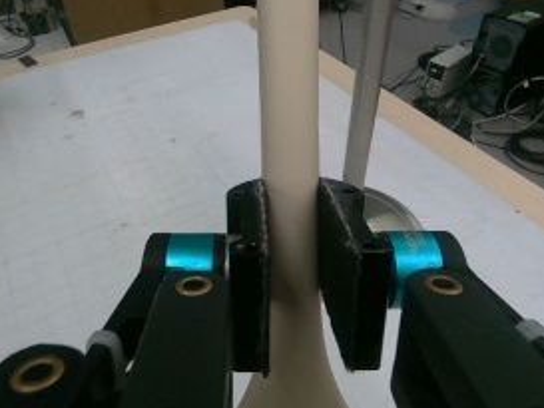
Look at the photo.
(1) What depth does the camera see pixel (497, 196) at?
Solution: 45.0 centimetres
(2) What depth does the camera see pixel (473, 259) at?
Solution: 39.1 centimetres
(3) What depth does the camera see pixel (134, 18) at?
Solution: 197.3 centimetres
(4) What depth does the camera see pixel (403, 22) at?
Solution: 238.5 centimetres
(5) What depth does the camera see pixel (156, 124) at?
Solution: 54.9 centimetres
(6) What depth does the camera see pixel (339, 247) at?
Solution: 8.5 centimetres
